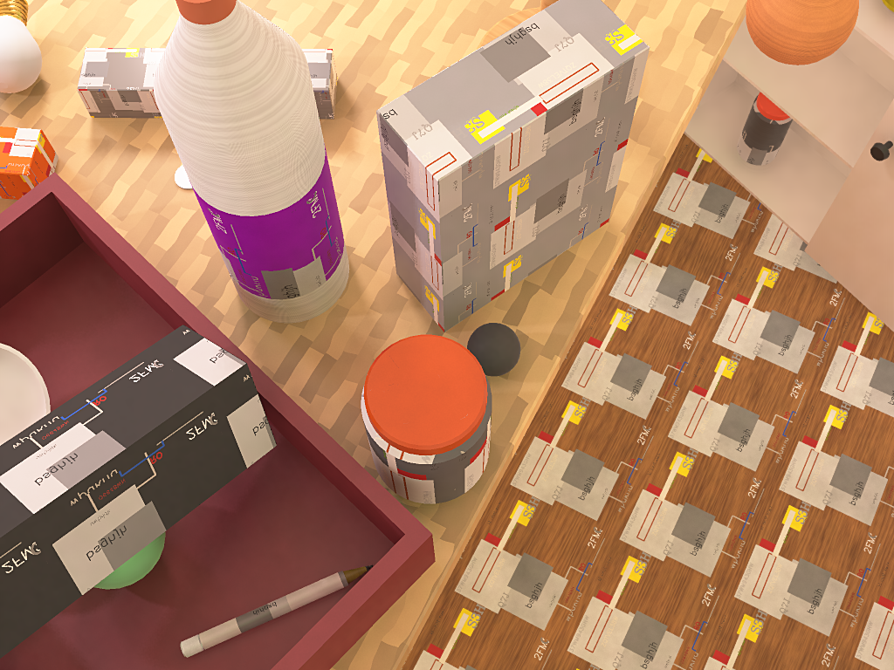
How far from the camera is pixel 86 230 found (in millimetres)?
773

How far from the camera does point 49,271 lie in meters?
0.820

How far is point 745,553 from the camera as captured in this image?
65.82 inches

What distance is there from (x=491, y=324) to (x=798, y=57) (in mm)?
267

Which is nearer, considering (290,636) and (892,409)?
(290,636)

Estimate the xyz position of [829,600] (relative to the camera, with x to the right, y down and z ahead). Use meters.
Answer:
(0.584, 0.405, 1.640)

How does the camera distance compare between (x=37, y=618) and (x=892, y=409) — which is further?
(x=892, y=409)

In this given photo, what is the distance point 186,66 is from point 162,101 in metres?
0.036

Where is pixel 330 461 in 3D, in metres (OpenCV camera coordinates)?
(-0.074, 0.080, 0.679)

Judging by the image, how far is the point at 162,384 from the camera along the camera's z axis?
2.121ft

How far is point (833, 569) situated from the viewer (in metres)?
1.660

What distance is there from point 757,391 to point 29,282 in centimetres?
128.4

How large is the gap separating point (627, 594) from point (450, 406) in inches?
43.10

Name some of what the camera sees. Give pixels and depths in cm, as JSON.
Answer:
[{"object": "pen", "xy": [270, 611], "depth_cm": 70.1}, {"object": "jar", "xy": [428, 418], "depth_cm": 64.7}]

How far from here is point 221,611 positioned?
0.712 metres

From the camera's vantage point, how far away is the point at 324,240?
72.9cm

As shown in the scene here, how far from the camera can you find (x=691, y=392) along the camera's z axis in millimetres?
1785

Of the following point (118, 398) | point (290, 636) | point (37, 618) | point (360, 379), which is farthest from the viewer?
point (360, 379)
